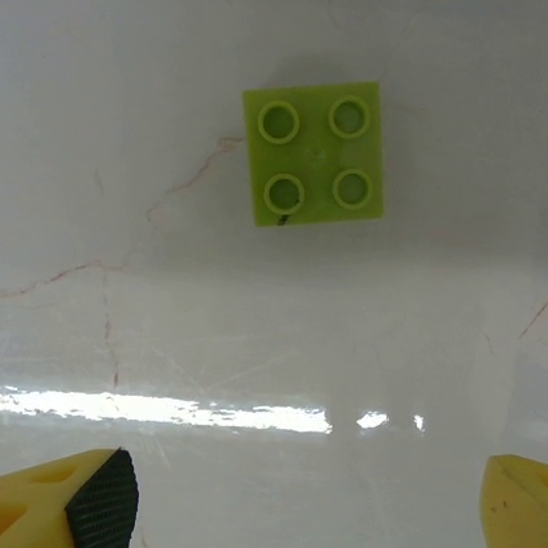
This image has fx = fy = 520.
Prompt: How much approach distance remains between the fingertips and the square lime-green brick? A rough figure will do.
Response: 6 centimetres.

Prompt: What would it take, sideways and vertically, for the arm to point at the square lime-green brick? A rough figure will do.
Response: Right 0 centimetres / up 5 centimetres.

